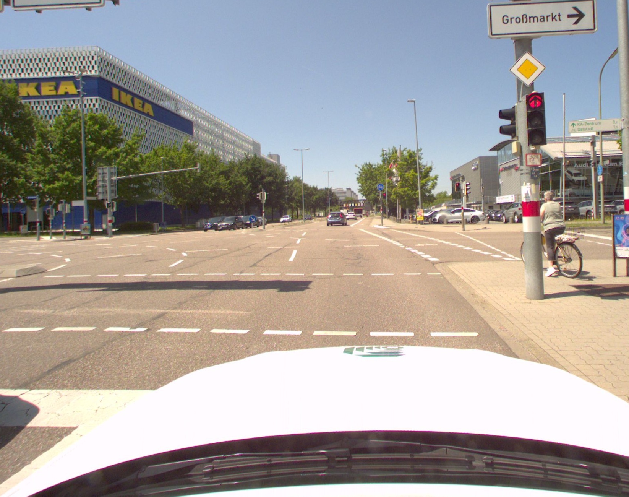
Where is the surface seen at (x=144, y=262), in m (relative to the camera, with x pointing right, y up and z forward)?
(-5.12, -0.36, 12.55)

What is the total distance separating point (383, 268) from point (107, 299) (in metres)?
5.65

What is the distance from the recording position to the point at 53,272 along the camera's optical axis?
1133 centimetres

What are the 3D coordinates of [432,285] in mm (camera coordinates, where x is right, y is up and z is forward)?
(2320, -705, 7042)

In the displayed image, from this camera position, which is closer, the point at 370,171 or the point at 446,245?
the point at 446,245

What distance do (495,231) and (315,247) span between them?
1149 cm

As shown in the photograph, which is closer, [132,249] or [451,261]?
[451,261]

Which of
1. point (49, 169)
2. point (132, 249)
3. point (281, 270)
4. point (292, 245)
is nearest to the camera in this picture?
point (281, 270)

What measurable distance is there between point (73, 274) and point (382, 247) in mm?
9217

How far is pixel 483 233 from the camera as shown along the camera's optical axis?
18.5 m

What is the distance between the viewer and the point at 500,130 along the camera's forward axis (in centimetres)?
579

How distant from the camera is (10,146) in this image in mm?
49396

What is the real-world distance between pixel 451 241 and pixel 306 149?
3901cm

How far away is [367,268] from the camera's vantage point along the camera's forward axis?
9248 mm

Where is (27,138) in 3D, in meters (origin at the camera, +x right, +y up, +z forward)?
(-35.90, 14.09, 51.98)

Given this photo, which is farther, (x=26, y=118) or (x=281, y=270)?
(x=26, y=118)

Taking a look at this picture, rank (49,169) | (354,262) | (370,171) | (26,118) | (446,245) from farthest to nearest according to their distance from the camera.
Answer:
(370,171)
(26,118)
(49,169)
(446,245)
(354,262)

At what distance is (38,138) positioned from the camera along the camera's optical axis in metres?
47.2

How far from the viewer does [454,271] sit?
8.18m

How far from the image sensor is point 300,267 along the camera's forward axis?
9.81 m

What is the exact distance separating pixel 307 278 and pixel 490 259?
5.18 metres

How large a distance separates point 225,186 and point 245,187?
9.00 metres

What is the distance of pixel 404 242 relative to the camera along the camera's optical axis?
50.6ft
